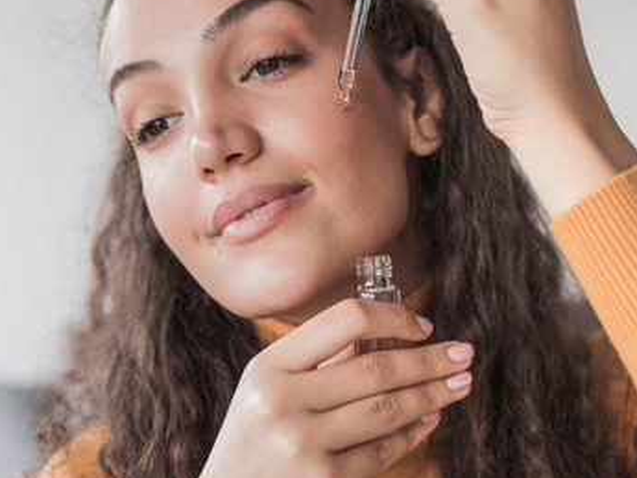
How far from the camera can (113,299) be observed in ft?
4.37

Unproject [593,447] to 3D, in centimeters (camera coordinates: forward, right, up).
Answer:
(112, 29, -22)

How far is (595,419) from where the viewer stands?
3.75ft

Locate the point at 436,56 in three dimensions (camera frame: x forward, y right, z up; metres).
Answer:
(1.18, 0.13, 0.20)

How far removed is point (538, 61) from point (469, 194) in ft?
1.45

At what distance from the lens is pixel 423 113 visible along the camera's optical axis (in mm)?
1140

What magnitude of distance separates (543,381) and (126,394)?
1.47 ft

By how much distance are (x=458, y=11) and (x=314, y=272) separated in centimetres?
30

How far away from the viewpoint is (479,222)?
1.18 m

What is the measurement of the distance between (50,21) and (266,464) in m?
2.04

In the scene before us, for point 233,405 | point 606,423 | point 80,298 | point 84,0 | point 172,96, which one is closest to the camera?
point 233,405

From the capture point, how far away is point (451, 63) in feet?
3.86

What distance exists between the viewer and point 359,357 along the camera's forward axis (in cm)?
80

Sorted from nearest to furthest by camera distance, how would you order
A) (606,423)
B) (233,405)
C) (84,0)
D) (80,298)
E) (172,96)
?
(233,405) → (172,96) → (606,423) → (84,0) → (80,298)

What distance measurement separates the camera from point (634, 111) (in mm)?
2944

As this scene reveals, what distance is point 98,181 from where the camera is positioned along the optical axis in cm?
240

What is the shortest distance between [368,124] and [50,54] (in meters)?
1.73

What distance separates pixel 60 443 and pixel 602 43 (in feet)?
7.00

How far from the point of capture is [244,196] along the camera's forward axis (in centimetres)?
94

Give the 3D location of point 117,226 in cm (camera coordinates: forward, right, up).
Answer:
(136, -25, 2)

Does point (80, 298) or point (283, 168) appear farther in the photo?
point (80, 298)

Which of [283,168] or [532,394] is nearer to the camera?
[283,168]

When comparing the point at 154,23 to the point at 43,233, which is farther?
the point at 43,233
